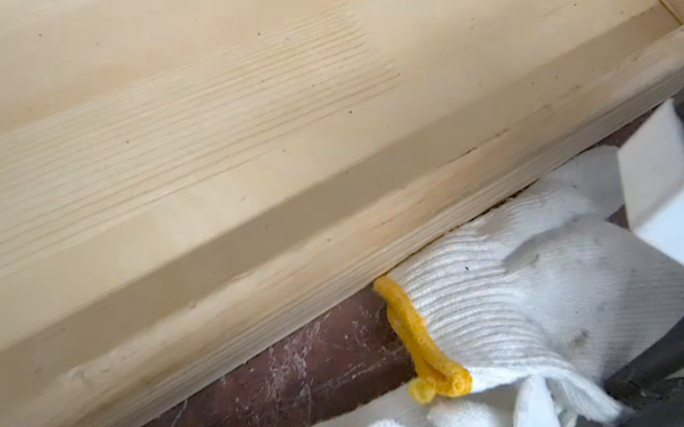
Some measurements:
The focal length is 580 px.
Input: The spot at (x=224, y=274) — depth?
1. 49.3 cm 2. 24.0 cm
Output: 2
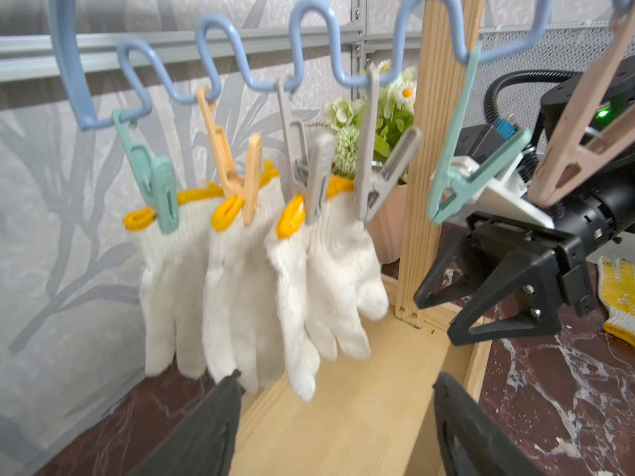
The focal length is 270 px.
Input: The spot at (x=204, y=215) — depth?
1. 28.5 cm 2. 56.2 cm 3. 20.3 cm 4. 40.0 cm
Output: 3
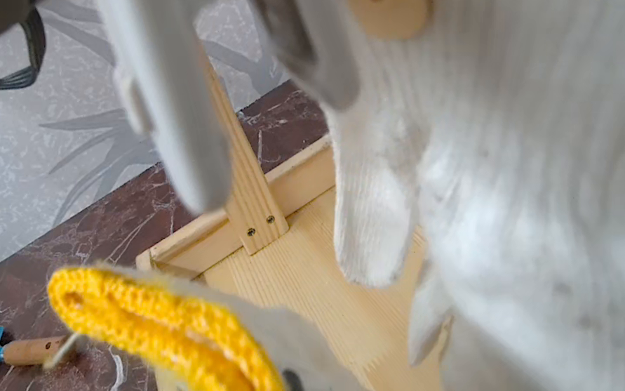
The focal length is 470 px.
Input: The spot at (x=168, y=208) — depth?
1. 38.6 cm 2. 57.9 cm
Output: 2
